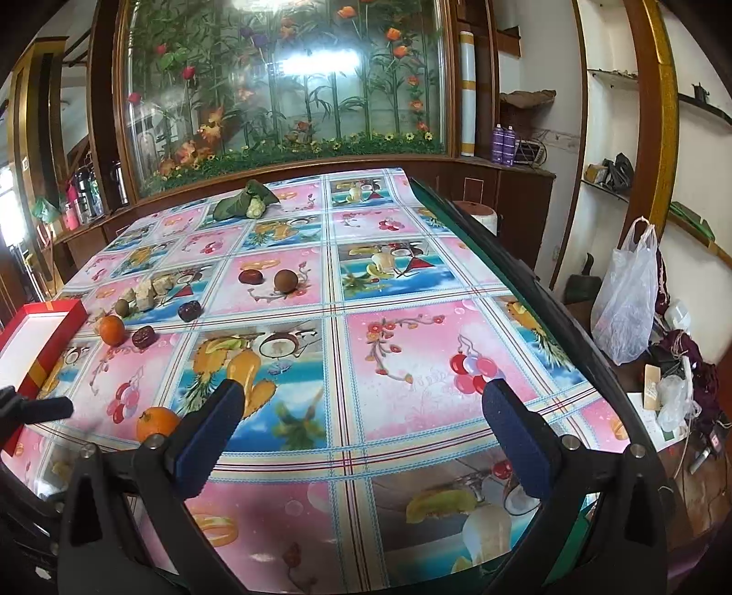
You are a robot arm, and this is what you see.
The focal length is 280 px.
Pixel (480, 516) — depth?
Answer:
102 millimetres
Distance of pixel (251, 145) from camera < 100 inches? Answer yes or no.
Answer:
yes
